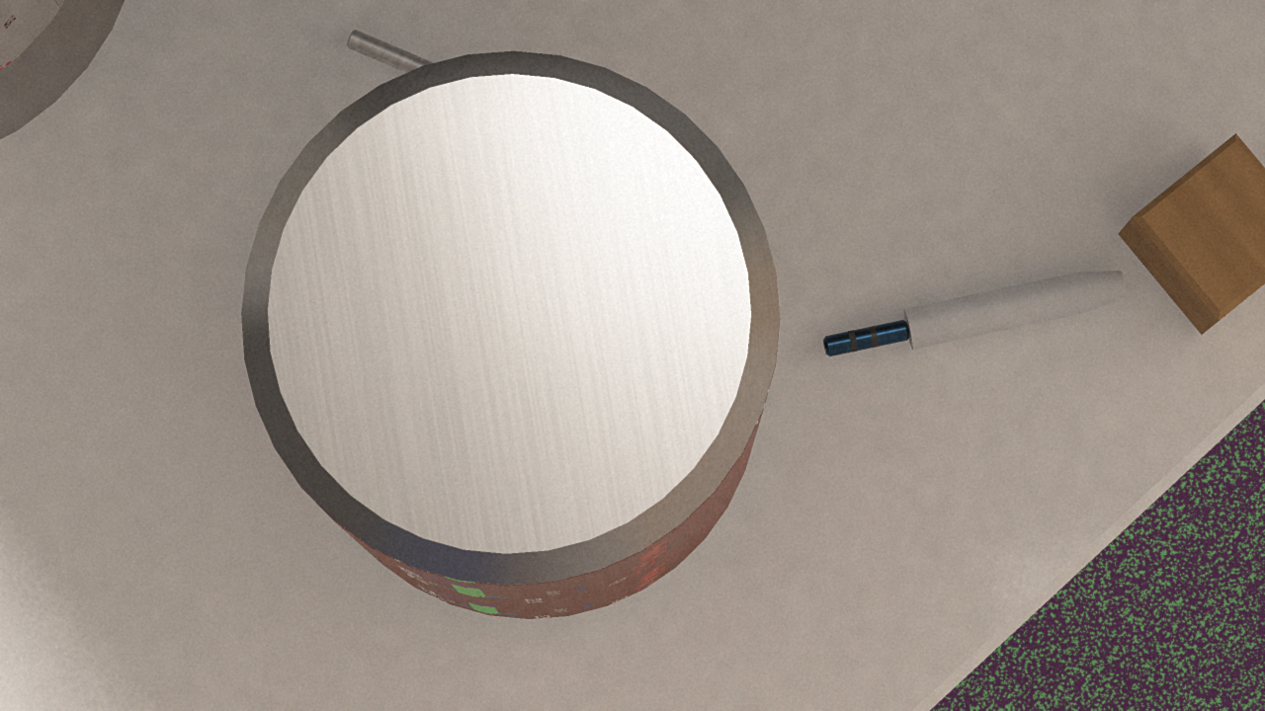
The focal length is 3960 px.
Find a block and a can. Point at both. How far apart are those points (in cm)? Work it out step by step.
Block: at (1207, 234), depth ≈ 63.1 cm
Can: at (514, 331), depth ≈ 54.0 cm
Difference in the image plane ≈ 10.9 cm
Depth difference = 63.1 − 54.0 = 9.1 cm
Distance = √(difference in the image plane² + depth difference²) = √(10.9² + 9.1²) = 14.2 cm
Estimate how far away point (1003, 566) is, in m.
0.647
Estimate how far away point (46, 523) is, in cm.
64.8
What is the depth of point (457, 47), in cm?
65.7
